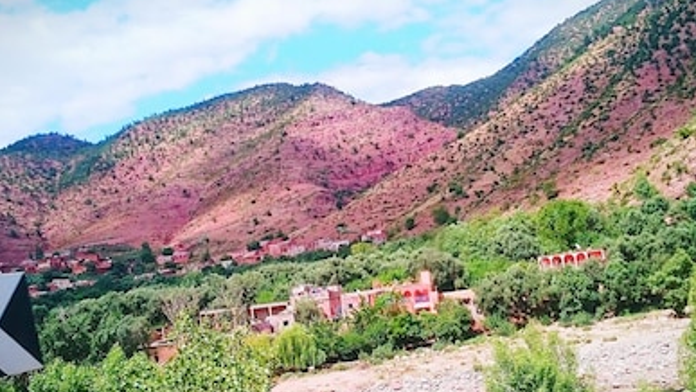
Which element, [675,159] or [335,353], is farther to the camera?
[675,159]

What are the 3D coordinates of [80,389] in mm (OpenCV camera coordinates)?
(-7100, 5130, 19173)

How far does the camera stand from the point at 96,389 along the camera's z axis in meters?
18.0

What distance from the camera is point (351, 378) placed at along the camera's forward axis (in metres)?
34.0

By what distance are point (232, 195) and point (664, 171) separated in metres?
41.3

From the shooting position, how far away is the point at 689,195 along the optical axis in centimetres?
4812

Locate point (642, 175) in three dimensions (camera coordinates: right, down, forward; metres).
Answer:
(21.61, -1.51, 52.46)

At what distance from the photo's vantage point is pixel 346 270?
48438 millimetres

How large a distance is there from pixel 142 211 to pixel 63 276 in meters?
17.1

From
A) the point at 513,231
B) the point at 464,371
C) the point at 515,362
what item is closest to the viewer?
the point at 515,362

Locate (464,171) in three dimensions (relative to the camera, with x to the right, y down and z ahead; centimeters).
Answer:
(1121, -232, 6881)

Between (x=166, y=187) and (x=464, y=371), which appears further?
(x=166, y=187)

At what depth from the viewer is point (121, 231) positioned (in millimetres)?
70167

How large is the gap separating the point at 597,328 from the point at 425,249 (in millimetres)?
14972

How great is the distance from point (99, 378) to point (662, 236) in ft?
107

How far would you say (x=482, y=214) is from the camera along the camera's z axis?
197 feet

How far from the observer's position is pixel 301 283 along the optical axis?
47.4 metres

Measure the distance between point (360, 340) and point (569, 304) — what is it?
11.3 metres

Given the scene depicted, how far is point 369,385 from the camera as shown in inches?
1263

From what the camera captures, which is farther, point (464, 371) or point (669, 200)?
point (669, 200)

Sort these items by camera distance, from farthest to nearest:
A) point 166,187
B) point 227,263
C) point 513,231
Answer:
point 166,187 → point 227,263 → point 513,231

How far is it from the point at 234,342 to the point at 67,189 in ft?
222

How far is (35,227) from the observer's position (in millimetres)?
64252
